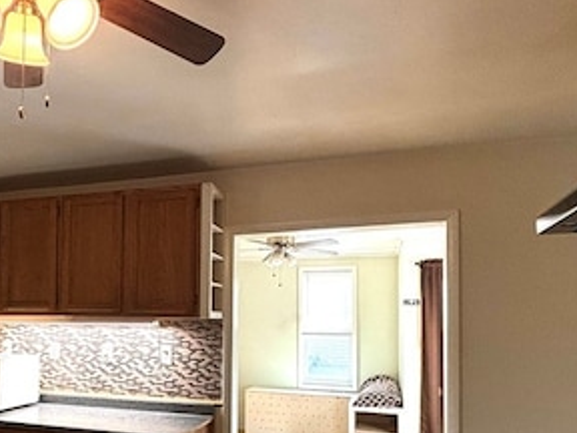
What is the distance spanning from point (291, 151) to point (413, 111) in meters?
0.71

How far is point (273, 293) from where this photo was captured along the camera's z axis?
289 inches

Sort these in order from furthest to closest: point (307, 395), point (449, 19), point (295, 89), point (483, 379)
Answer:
point (307, 395)
point (483, 379)
point (295, 89)
point (449, 19)

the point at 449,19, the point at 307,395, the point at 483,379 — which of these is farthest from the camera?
the point at 307,395

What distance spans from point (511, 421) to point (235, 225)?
179 cm

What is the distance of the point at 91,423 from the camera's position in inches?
99.5

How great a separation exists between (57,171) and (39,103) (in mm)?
1063

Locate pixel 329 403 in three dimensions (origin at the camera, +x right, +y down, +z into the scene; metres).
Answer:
(0.47, 2.30, 6.28)

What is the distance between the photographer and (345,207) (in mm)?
3164

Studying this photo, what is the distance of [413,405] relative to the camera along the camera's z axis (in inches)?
228

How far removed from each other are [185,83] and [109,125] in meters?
0.59

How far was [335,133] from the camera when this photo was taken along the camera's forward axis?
2842 mm

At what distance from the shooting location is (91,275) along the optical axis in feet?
9.63

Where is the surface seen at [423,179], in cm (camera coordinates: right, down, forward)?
(68, -16, 312)

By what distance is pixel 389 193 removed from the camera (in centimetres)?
314

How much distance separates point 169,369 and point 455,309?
1.68m

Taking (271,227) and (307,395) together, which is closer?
(271,227)

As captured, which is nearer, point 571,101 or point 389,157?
point 571,101

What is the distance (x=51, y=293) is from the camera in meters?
2.95

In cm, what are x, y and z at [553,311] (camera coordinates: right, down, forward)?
(126, 51, 288)

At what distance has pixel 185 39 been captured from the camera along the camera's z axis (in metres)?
1.41

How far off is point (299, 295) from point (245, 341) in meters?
0.99

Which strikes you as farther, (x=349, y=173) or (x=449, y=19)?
(x=349, y=173)
